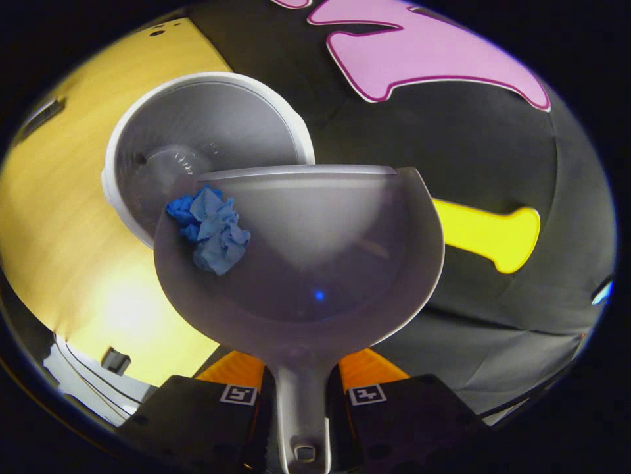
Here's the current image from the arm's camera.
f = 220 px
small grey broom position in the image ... not found
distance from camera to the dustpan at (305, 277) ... 16.1 cm
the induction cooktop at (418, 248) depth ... not visible
